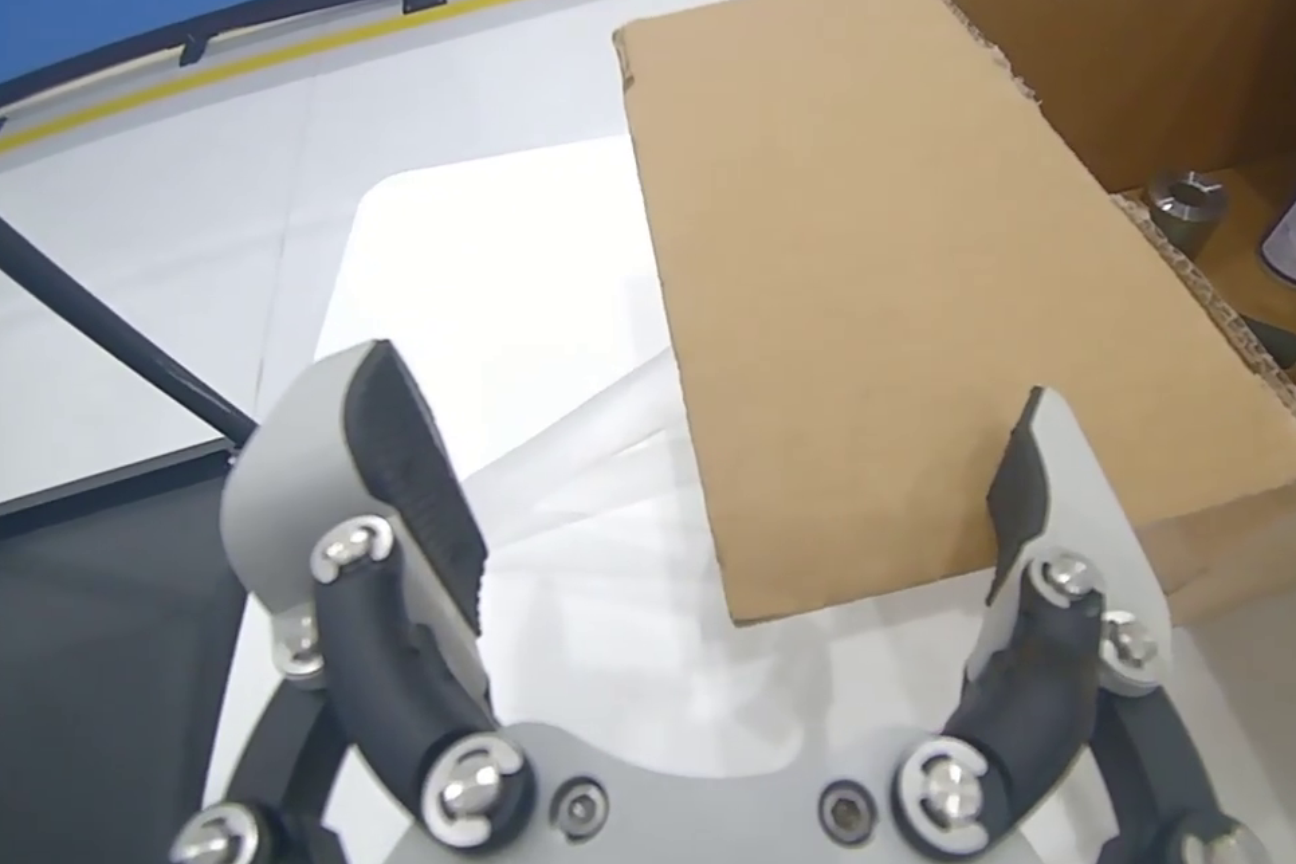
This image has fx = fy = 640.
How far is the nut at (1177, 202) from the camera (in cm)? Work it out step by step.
True size ≈ 3.3 cm
Endpoints: (1151, 186), (1214, 227)
Apparent size = √((1214 − 1151)² + (227 − 186)²) = 75 px
Distance = focal length × true size ÷ apparent size = 640 × 3.3 ÷ 75 = 28.2 cm
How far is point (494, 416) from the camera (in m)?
0.336
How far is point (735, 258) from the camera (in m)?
0.160
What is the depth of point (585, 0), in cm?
186.5
